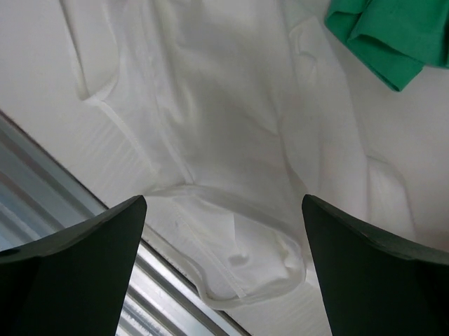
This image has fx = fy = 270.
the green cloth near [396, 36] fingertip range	151 mm
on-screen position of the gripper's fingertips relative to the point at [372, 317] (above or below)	above
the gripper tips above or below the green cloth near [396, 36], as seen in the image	below
